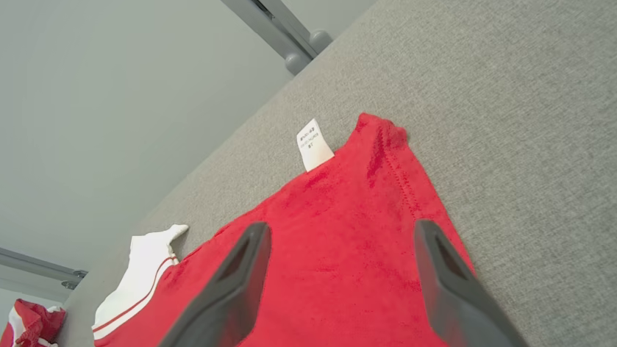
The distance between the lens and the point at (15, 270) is 41.0 inches.
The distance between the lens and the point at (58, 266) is 44.7 inches.
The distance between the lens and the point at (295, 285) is 9.6 inches.
